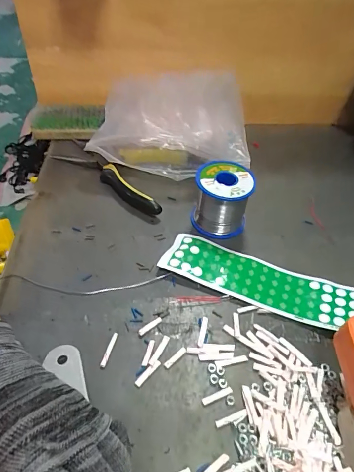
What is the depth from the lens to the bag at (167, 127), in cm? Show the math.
Edges: (84, 146), (248, 146)
Physical size parallel to the image plane: about 22.4 cm
Size in the image = 248 - 84 = 164 px
Focal length: about 350 px
Distance = focal length * physical size / size in the image = 350 * 22.4 / 164 = 47.8 cm
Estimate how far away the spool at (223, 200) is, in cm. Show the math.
Edges: (223, 160), (223, 238)
Physical size parallel to the image plane: about 9.1 cm
Size in the image = 238 - 160 = 78 px
Distance = focal length * physical size / size in the image = 350 * 9.1 / 78 = 40.8 cm
